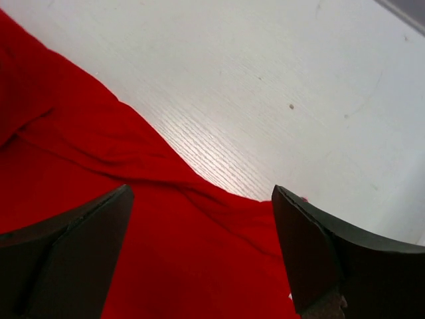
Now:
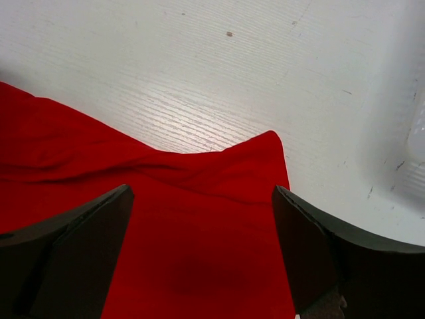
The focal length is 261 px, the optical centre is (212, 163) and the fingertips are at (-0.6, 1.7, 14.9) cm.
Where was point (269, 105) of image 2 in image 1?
[307, 175]
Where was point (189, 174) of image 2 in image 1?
[223, 210]
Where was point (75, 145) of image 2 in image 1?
[138, 151]
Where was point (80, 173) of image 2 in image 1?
[134, 176]
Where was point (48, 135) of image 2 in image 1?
[119, 136]
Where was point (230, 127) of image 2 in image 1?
[268, 182]
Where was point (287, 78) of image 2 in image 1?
[328, 159]
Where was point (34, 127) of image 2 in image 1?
[110, 125]
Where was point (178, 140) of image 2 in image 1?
[222, 177]
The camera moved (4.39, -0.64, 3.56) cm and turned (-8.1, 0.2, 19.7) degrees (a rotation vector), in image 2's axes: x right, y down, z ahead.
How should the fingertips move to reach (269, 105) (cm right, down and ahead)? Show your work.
Same point in image 1: (307, 175)
Lens distortion: small
With the camera's turn undone = (307, 175) rotated by (8.1, -0.2, -19.7) degrees = (299, 106)
Shift in x = 299 - 269 = 30 px
Pixels from centre = 299 - 212 = 87 px
Depth = (focal length · move right - pixels from centre · move ahead) / shift = (261 · 4.39 - 87 · 3.56) / 30 = (1145.79 - 309.72) / 30 = 836.07 / 30 = 27.9 cm
Right of the camera = (x - centre x) · depth / focal length = (269 - 212) · 27.9 / 261 = 6.1 cm
Down from the camera = (y - centre y) · depth / focal length = (105 - 163) · 27.9 / 261 = -6.2 cm
Offset = (right, down, depth) - fingertips = (6.1, -6.2, 27.9) - (-0.6, 1.7, 14.9) = (6.7, -7.9, 13.0) cm
Between the fingers? no
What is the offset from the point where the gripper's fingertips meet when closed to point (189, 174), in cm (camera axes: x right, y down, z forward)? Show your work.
Same point in image 1: (223, 210)
Lens distortion: small
With the camera's turn undone = (223, 210) rotated by (8.1, -0.2, -19.7) degrees = (231, 167)
Shift in x = 231 - 189 = 42 px
Pixels from centre = 231 - 212 = 19 px
Depth = (focal length · move right - pixels from centre · move ahead) / shift = (261 · 4.39 - 19 · 3.56) / 42 = (1145.79 - 67.64) / 42 = 1078.15 / 42 = 25.7 cm
Right of the camera = (x - centre x) · depth / focal length = (189 - 212) · 25.7 / 261 = -2.3 cm
Down from the camera = (y - centre y) · depth / focal length = (174 - 163) · 25.7 / 261 = 1.1 cm
Offset = (right, down, depth) - fingertips = (-2.3, 1.1, 25.7) - (-0.6, 1.7, 14.9) = (-1.7, -0.6, 10.8) cm
Between the fingers? no
